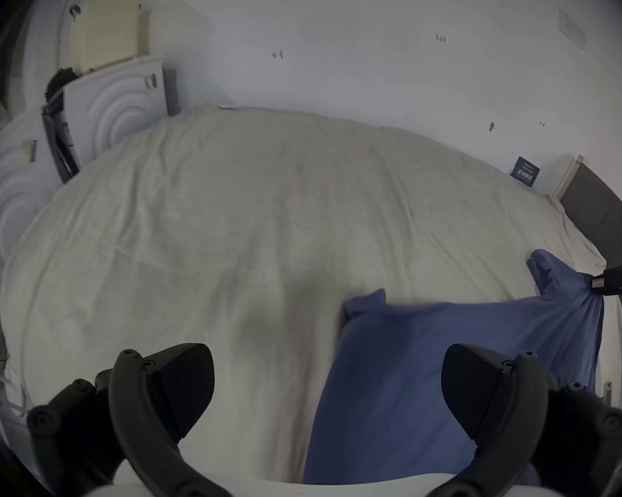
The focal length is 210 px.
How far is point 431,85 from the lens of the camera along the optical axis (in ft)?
1.87

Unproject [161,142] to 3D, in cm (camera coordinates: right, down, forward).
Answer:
(-44.9, -30.6, 47.9)

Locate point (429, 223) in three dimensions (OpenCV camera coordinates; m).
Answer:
(0.202, -0.042, 0.323)

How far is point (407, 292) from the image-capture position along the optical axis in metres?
0.23

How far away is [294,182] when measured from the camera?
36.3 cm

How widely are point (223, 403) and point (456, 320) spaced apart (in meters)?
0.26

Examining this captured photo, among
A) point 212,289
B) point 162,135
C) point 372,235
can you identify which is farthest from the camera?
point 162,135

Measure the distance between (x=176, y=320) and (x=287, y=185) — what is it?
0.27m

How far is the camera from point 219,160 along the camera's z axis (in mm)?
408

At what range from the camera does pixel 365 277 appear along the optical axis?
0.24 m

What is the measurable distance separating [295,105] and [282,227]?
30.57 inches

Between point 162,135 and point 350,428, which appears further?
point 162,135

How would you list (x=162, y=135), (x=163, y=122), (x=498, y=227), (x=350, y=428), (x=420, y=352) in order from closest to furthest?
(x=350, y=428)
(x=420, y=352)
(x=498, y=227)
(x=162, y=135)
(x=163, y=122)

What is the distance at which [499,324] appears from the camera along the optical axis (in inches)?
7.80

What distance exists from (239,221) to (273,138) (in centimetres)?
34.1

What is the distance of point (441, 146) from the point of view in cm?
69.5

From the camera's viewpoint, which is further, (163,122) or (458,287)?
(163,122)

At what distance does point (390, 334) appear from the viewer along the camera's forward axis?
19.5 cm

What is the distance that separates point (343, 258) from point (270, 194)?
162mm

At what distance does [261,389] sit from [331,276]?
140 mm

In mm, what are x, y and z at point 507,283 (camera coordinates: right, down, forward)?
(327, 62, 252)

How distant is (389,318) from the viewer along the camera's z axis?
206 mm

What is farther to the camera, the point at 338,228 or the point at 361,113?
the point at 361,113
